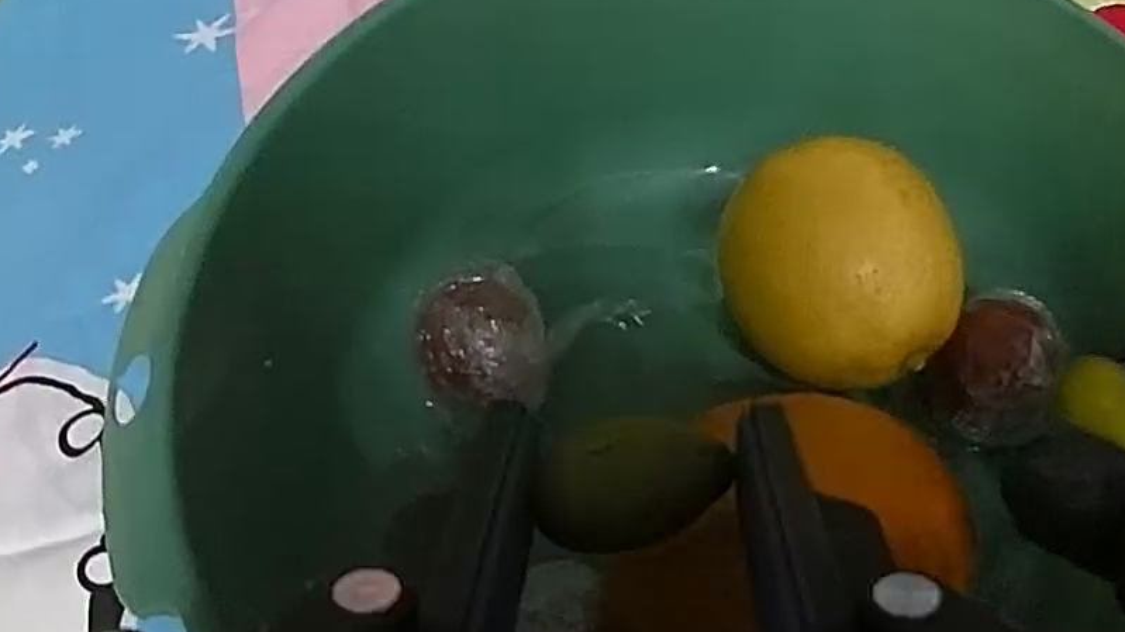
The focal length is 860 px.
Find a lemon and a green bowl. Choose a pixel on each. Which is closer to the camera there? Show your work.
Lemon: pixel (841, 255), depth ≈ 17.1 cm
Green bowl: pixel (559, 110), depth ≈ 19.7 cm
Comparison: 17.1 < 19.7
Closer: lemon
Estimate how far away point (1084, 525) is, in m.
0.098
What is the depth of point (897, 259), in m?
0.171
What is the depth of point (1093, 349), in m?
0.189
